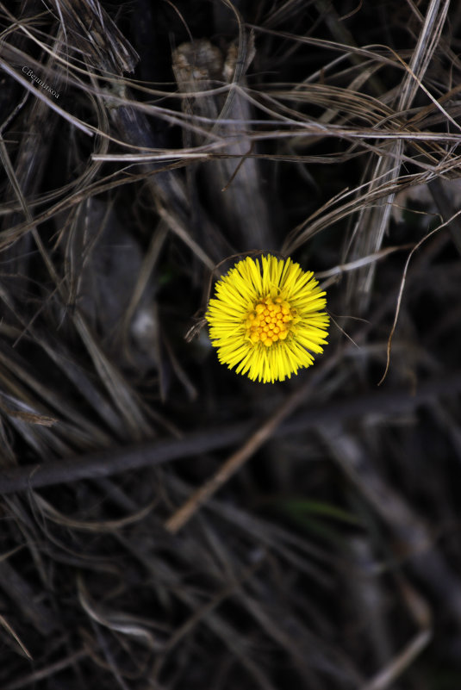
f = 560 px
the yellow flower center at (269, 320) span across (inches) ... 0.4
